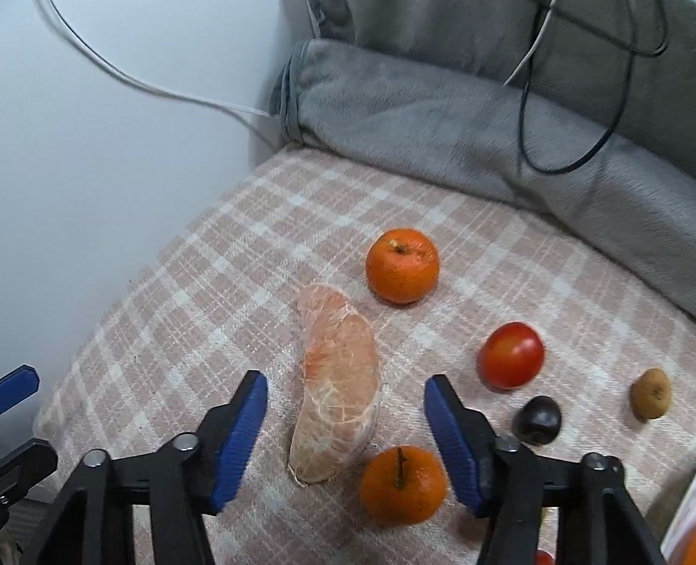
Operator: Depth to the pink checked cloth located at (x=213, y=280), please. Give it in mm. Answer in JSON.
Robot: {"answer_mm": 220}
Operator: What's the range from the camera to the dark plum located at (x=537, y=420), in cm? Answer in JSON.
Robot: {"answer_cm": 11.9}
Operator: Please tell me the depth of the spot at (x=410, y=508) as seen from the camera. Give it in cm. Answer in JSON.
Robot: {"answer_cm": 10.2}
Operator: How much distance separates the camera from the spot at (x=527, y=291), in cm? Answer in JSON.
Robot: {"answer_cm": 17.3}
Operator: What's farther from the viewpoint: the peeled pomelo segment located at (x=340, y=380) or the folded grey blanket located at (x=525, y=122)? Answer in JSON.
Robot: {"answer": "folded grey blanket"}
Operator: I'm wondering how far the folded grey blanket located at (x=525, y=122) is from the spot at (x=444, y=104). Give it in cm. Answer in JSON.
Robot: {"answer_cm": 6.4}
